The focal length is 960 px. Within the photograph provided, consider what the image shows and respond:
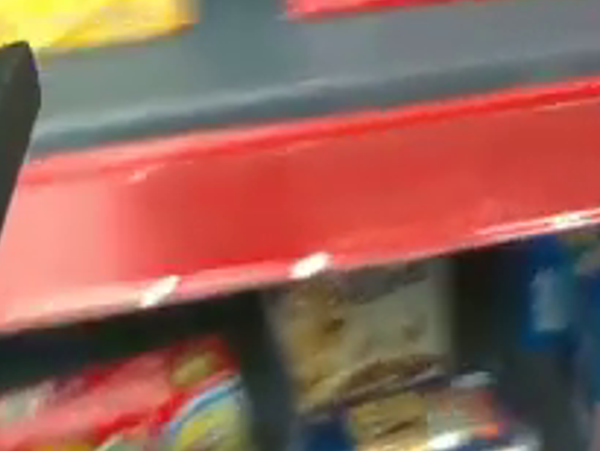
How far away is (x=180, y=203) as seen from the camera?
0.253m

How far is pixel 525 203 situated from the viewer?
0.264m

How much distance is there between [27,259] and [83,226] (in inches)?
0.65

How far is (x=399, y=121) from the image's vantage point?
252 millimetres

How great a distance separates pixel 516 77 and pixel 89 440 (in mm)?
399

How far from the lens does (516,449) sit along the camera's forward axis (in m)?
0.473

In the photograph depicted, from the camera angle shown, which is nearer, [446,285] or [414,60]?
[414,60]

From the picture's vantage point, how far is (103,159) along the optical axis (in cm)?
24.7

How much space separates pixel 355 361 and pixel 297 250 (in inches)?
15.46

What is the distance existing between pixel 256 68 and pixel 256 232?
0.149 feet

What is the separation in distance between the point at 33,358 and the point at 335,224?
1.300 ft

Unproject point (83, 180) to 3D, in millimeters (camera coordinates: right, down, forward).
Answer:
(-54, -12, 248)

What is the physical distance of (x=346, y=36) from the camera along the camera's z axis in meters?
0.273

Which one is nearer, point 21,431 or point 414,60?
point 414,60

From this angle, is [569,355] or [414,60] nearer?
[414,60]

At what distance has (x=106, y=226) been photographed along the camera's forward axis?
0.253 meters

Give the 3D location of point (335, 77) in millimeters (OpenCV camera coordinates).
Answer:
(10, -40, 261)

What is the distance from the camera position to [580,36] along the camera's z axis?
0.879 ft

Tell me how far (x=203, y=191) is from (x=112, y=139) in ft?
0.091

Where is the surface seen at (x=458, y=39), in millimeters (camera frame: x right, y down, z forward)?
(45, -52, 269)

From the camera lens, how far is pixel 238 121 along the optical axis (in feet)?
0.843
